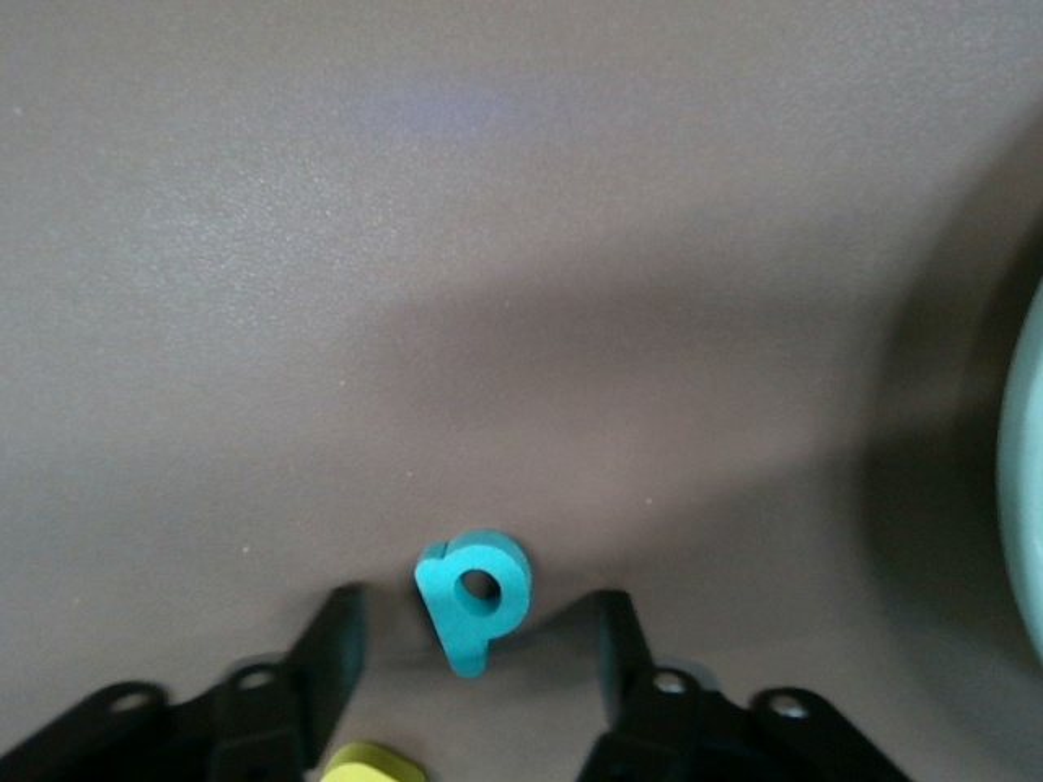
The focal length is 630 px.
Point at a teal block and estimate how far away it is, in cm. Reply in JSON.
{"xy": [468, 619], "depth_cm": 14.6}
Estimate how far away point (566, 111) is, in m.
0.133
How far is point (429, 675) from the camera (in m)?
0.157
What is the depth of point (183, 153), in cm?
13.7
